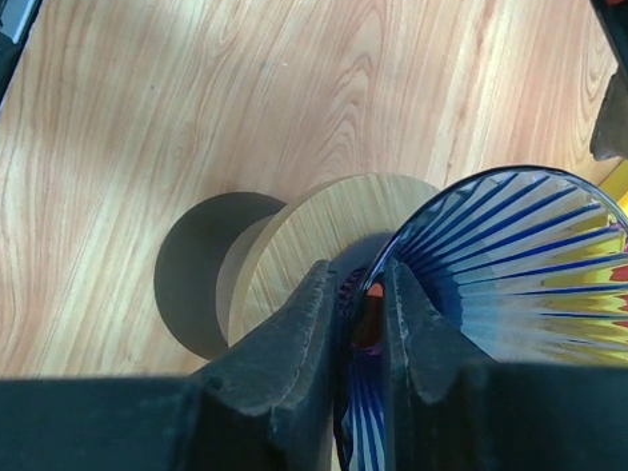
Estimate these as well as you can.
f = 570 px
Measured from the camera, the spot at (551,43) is 42.0 centimeters away.
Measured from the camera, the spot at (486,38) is 39.0 centimeters away.
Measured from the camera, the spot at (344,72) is 34.0 centimeters away.
